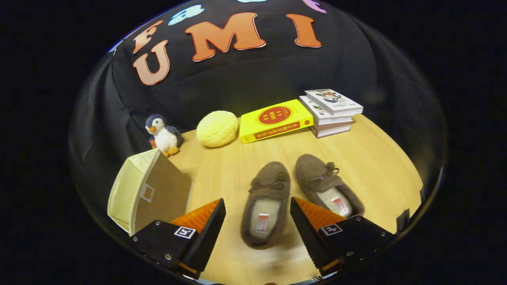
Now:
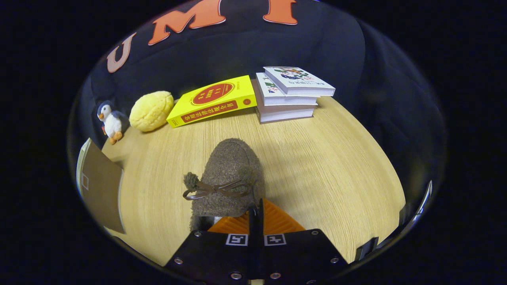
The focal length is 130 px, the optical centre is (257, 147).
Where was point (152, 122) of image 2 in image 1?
[224, 139]
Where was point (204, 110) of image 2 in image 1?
[275, 129]
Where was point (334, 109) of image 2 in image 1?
[363, 123]
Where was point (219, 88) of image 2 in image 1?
[279, 111]
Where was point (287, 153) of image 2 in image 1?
[341, 158]
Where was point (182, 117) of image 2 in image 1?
[255, 134]
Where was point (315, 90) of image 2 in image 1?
[350, 110]
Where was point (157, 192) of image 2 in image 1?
[247, 195]
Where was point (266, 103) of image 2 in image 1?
[320, 123]
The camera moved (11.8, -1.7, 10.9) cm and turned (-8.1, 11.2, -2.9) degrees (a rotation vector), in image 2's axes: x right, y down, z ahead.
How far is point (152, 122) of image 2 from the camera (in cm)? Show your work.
Same point in image 1: (224, 139)
Lens distortion: too large to triangulate
Depth by eye ≈ 29.0 cm
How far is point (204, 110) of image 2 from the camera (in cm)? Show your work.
Same point in image 1: (275, 129)
Lens distortion: too large to triangulate
Depth by eye ≈ 30.9 cm
